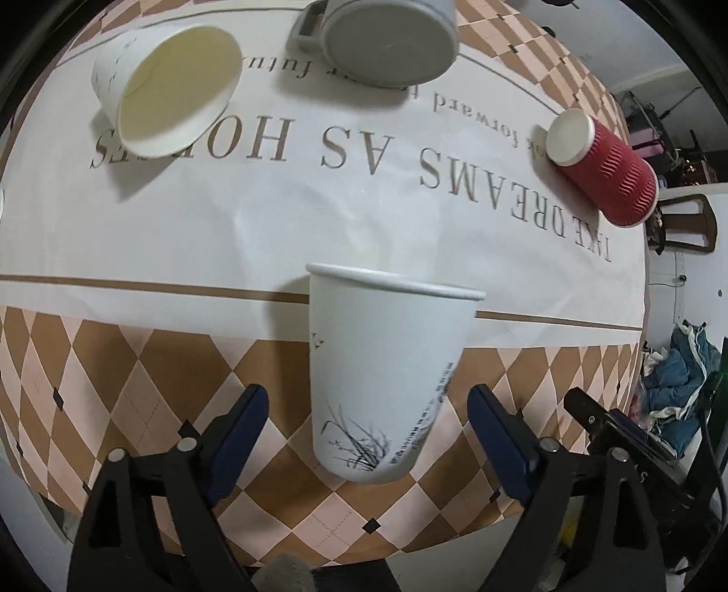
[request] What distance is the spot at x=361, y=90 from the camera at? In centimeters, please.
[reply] ~13.7 centimeters
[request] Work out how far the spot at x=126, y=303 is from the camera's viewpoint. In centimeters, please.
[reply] ~11.1 centimeters
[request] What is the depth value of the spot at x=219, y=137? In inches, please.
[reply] ~4.6 inches
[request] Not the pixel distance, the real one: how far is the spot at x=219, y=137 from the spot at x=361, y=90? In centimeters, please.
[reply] ~9.1 centimeters
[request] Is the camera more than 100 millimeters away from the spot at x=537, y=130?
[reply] yes
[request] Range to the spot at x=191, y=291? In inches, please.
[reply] ~4.9 inches
